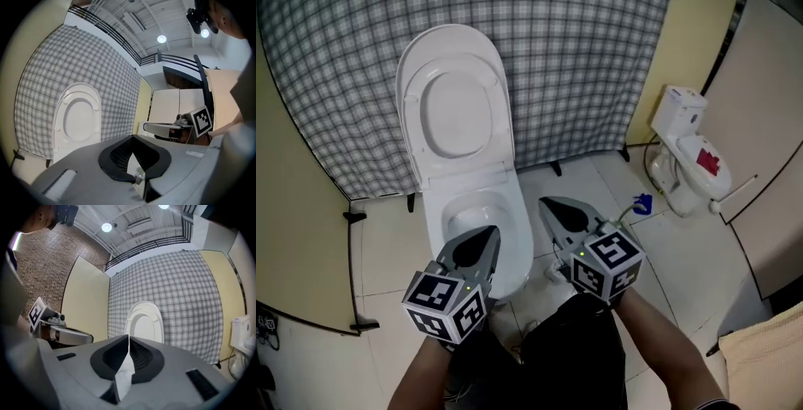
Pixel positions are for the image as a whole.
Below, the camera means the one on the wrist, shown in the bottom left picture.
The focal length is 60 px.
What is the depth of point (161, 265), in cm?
72.3
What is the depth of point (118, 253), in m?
3.704
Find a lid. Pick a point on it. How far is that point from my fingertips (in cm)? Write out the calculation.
Where the fingertips would meet: pixel (124, 335), depth ≈ 10.7 cm
Lid: pixel (143, 323), depth ≈ 56.6 cm
Forward = object depth - fingertip depth = 56.6 - 10.7 = 45.9 cm
Right of the fingertips ≈ 16.2 cm
Down from the fingertips ≈ 11.1 cm
Straight-line distance = √(forward² + right² + down²) = √(45.9² + 16.2² + 11.1²) = 49.9 cm
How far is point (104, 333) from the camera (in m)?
1.148
